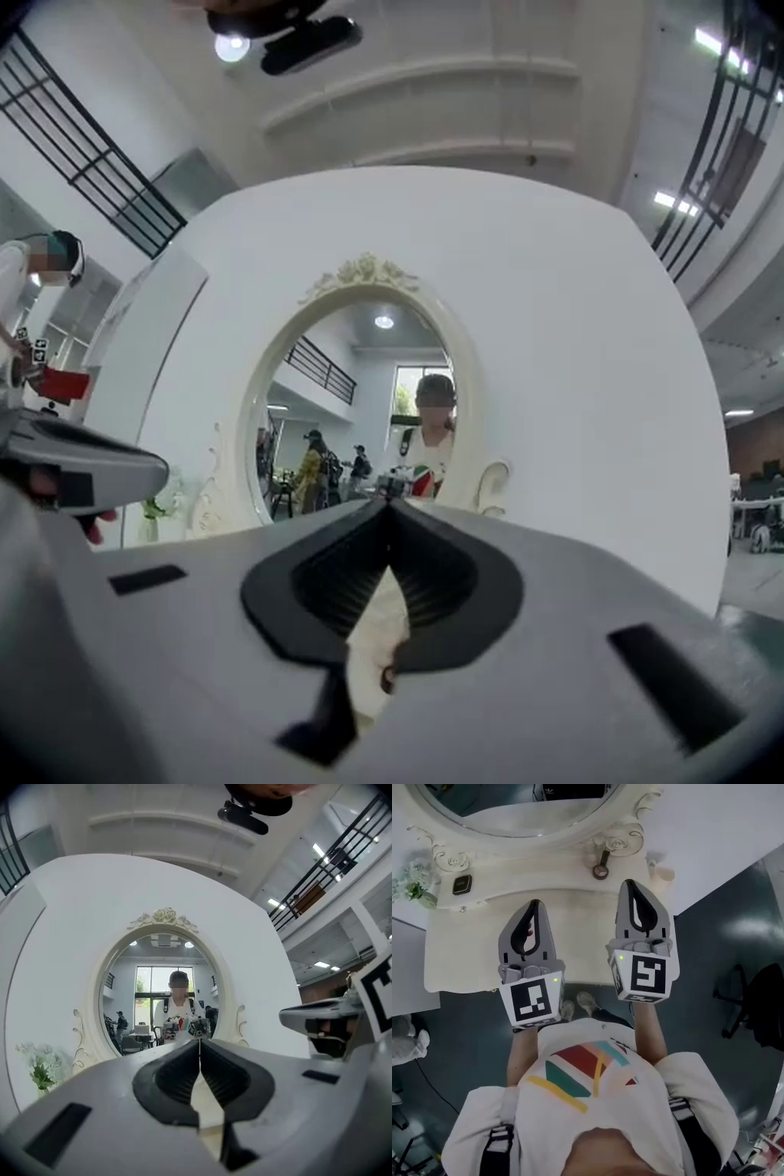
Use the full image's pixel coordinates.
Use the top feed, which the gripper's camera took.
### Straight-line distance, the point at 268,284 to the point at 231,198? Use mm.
1697 millimetres

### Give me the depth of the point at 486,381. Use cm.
36.2 centimetres

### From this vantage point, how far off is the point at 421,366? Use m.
0.439 metres

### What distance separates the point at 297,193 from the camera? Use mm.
898 millimetres

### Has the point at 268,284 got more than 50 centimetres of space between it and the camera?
Yep

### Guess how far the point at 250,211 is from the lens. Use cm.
102.4 centimetres

